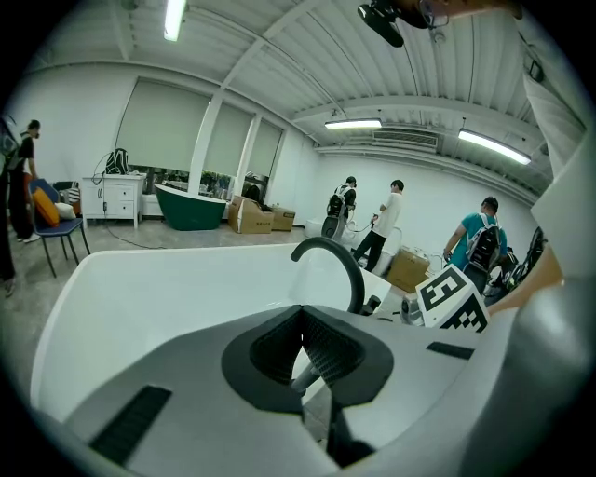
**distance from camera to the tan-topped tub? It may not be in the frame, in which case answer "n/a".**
n/a

